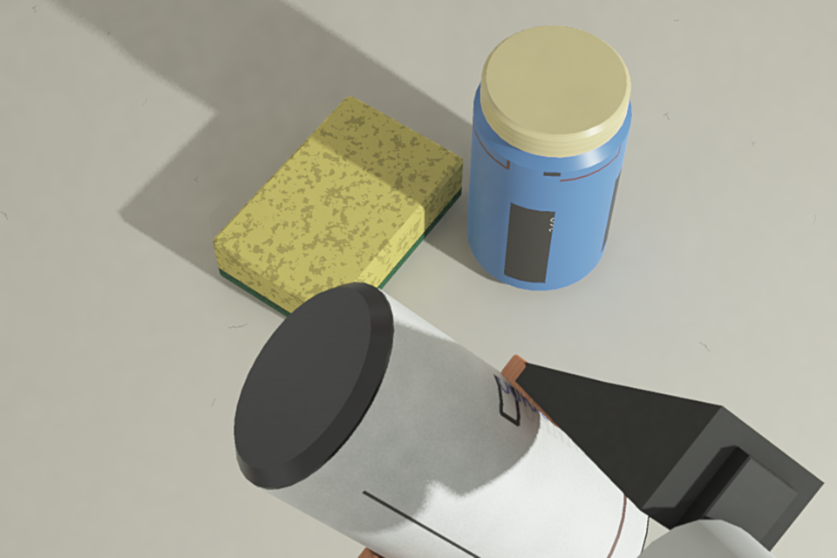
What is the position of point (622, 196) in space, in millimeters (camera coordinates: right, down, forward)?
(103, -42, 715)

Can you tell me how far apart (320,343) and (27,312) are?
31.9 cm

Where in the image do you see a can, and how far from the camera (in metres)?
(417, 442), 0.386 metres

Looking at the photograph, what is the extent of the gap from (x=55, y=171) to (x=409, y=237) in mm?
190

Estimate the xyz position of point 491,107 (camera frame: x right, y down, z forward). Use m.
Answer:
(0.031, -0.072, 0.592)

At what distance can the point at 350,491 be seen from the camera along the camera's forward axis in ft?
1.268

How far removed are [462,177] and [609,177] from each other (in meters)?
0.120

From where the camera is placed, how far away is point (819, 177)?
722 mm

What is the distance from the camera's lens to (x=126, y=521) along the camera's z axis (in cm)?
62.3

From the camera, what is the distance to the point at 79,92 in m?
0.751

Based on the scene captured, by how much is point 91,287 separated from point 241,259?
0.082 metres

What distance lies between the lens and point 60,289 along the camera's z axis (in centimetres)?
68.6

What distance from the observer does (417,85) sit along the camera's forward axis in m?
0.754

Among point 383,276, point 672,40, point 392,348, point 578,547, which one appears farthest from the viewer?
point 672,40

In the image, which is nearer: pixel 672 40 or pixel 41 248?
pixel 41 248

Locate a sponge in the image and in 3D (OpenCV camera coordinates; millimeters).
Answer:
(339, 209), at (-38, -33, 675)

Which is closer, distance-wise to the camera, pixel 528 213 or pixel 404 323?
pixel 404 323

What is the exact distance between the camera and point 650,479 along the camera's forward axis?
1.109 feet

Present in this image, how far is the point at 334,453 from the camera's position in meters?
0.377
